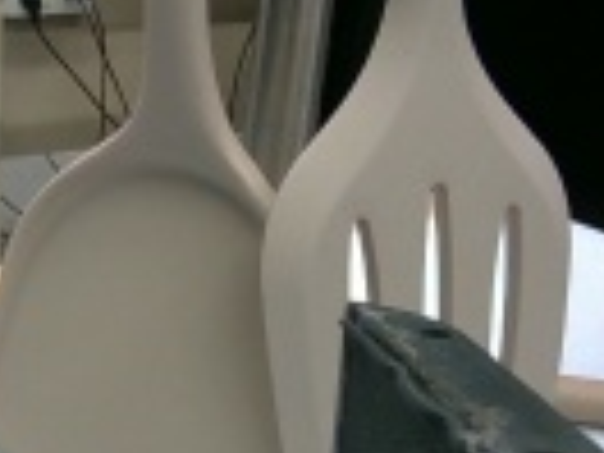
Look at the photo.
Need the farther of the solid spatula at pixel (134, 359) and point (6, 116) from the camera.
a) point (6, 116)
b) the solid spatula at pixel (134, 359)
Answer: a)
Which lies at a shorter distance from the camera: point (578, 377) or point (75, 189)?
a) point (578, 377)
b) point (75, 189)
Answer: b)
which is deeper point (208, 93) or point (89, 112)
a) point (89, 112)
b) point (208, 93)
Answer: a)
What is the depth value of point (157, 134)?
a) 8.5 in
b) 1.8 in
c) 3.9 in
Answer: a)
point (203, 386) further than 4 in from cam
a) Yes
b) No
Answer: a)
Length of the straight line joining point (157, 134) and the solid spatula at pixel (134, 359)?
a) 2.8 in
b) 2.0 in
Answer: b)
